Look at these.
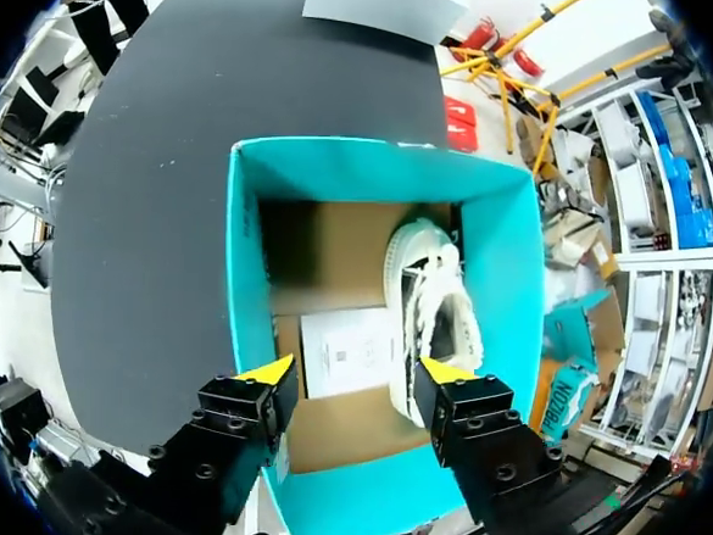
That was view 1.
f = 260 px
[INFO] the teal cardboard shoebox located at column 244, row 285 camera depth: 175 millimeters
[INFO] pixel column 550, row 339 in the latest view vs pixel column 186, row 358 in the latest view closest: pixel column 186, row 358 in the latest view
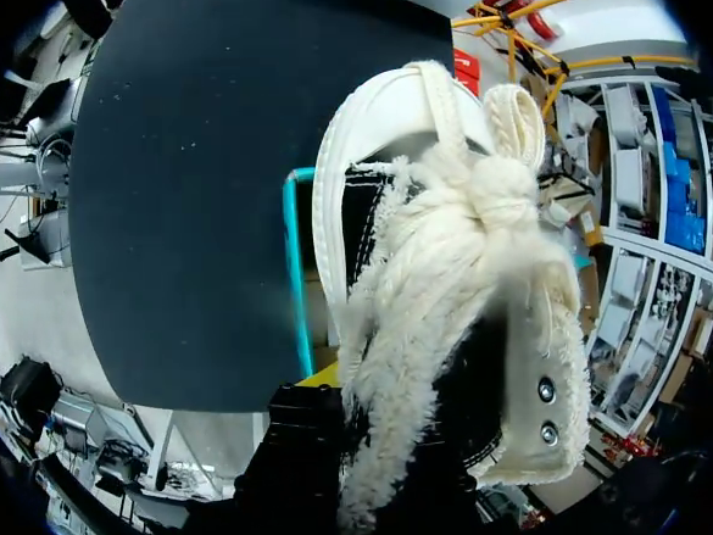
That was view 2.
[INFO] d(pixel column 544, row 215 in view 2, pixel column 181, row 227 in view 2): 1671 millimeters
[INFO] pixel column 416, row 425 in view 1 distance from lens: 338 millimeters
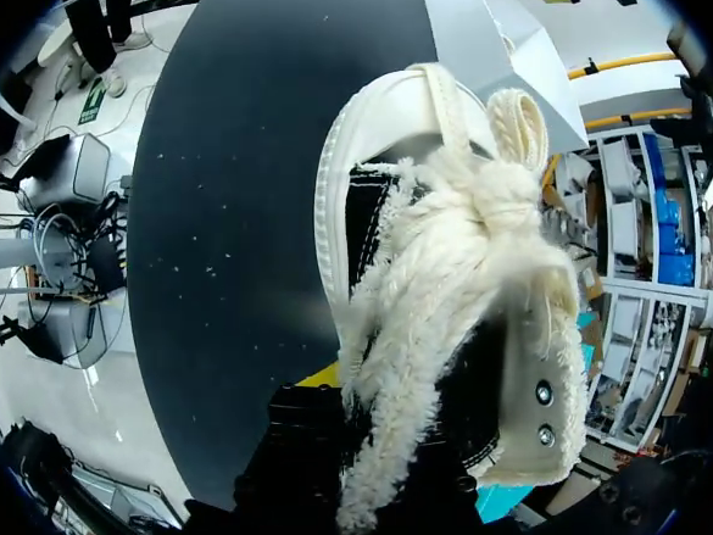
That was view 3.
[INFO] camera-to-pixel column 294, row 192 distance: 257 millimeters
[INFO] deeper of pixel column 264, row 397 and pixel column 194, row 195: pixel column 264, row 397
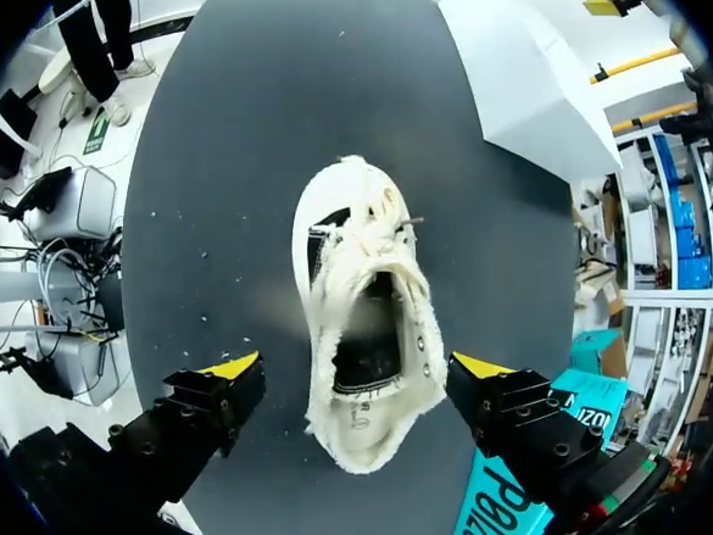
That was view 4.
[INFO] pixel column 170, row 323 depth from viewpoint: 173 millimeters
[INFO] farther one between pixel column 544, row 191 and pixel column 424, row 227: pixel column 544, row 191
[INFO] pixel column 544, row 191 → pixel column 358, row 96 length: 336 millimeters
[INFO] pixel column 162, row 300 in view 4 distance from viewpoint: 172 millimeters
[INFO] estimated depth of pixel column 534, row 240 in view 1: 228 millimeters
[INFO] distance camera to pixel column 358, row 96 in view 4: 232 millimeters
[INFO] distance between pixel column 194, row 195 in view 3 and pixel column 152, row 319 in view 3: 139 millimeters
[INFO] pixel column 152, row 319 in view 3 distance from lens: 206 millimeters
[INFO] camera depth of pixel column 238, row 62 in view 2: 256 millimeters
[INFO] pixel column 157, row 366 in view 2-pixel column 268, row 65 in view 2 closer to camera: pixel column 268, row 65 in view 2
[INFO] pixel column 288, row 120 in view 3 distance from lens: 248 millimeters
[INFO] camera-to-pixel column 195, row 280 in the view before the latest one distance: 224 millimeters
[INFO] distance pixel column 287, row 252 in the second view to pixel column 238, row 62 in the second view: 303 millimeters
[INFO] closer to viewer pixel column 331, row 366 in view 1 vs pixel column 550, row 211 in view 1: pixel column 331, row 366 in view 1
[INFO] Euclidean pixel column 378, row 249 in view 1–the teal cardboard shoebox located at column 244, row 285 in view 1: 195 millimeters
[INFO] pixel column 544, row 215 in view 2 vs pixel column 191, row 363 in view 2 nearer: pixel column 191, row 363 in view 2
